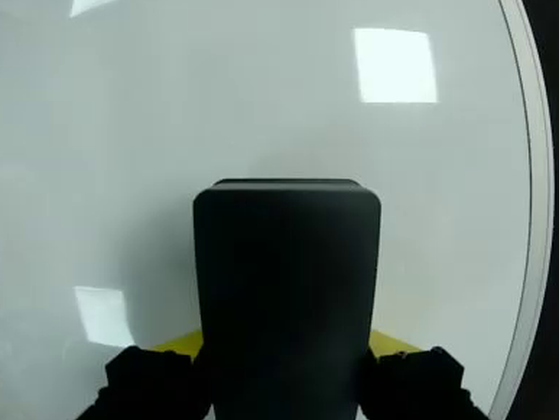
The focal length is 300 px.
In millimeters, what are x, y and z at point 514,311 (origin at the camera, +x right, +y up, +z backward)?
(112, -47, -107)

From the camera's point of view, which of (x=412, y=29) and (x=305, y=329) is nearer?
(x=305, y=329)

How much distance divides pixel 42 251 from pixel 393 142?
0.554 ft

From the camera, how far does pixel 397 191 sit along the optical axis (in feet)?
0.345

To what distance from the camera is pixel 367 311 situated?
74mm

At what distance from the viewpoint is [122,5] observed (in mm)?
103

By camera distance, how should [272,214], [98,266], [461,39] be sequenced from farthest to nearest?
[98,266], [461,39], [272,214]

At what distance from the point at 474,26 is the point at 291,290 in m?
0.131

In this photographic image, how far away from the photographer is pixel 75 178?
11.3 cm

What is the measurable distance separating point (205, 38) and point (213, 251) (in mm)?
84

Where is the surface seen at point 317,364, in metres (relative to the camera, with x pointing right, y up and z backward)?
(0.010, -0.043, -0.076)

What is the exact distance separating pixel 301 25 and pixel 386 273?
0.328 feet

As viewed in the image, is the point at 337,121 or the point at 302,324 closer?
the point at 302,324

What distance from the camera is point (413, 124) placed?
0.102 meters

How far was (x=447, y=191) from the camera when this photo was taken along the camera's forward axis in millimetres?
104

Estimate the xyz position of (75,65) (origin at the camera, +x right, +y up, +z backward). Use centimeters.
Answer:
(-9.5, 6.9, -10.7)

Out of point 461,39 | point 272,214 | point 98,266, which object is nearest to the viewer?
point 272,214

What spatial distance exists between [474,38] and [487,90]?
2.4 cm

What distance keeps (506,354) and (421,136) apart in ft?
0.389

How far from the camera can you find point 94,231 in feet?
0.378

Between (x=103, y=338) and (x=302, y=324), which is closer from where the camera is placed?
(x=302, y=324)

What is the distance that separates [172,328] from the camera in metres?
0.117

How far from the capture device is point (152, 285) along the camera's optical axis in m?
0.116
